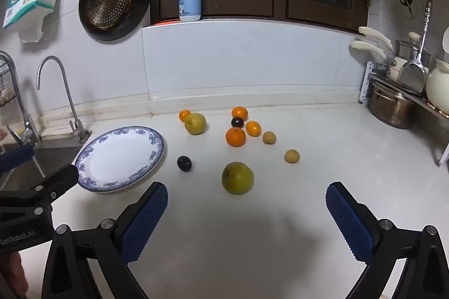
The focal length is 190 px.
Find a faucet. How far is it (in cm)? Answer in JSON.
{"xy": [82, 137], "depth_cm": 39.5}
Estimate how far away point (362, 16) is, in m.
0.55
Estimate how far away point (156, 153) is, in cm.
34.3
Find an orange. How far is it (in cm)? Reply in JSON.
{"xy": [236, 137], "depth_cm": 38.4}
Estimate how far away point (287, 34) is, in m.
0.49
